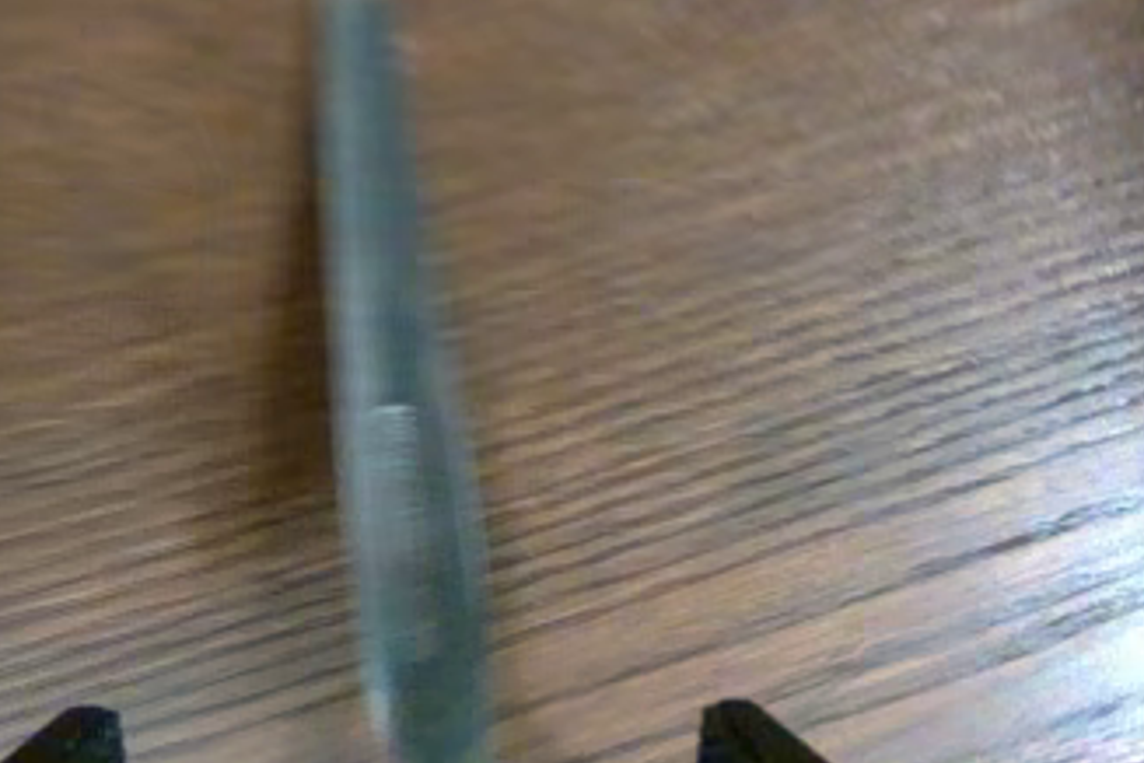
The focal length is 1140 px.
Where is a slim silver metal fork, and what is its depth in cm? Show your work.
Position in the image: (397, 428)
Opposite edges: (339, 500), (473, 477)
Apparent size = √((473 − 339)² + (500 − 477)²) = 136 px
Physical size ≈ 1.4 cm
Distance from the camera = focal length × physical size / apparent size = 1140 × 1.4 / 136 = 11.7 cm
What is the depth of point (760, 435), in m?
0.11
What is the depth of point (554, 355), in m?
0.11
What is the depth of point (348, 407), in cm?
11.3
